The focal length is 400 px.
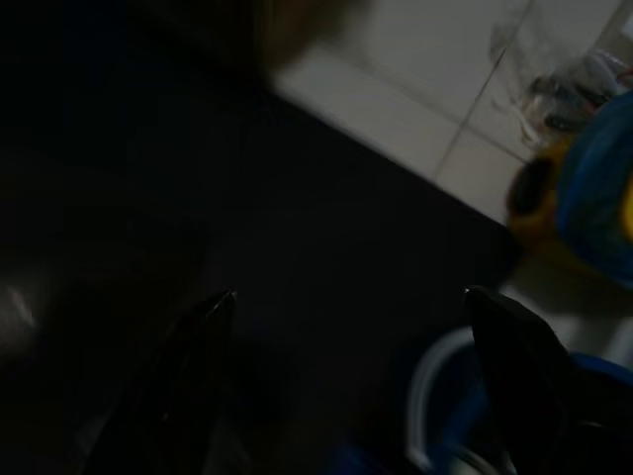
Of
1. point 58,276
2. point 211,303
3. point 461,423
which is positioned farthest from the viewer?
point 58,276

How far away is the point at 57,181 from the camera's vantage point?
644 mm

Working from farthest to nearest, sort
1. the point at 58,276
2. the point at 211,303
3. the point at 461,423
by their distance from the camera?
1. the point at 58,276
2. the point at 461,423
3. the point at 211,303

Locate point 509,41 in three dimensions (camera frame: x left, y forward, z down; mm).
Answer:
(-344, 717, -342)

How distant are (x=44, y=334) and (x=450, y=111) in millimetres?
769

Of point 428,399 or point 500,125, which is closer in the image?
point 428,399

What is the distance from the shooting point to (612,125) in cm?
54.0

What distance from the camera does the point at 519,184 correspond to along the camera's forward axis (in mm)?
694

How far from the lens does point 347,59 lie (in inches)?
27.42

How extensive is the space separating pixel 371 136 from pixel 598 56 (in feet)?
1.382

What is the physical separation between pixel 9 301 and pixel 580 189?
2.785 feet

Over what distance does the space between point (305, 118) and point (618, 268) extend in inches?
19.41

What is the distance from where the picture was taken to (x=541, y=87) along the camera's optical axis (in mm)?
723

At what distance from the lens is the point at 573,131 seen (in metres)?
0.693

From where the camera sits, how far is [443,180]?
2.339ft

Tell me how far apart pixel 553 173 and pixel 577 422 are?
26.53 inches

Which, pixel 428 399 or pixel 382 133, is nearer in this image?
pixel 428 399

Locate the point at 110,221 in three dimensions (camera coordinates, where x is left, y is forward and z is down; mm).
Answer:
(332, 639, -17)

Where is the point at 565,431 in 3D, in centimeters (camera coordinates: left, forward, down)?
(-4.1, 6.6, 3.3)

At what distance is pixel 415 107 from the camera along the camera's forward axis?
713 millimetres

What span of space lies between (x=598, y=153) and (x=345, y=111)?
379 mm

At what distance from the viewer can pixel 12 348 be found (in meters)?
0.615
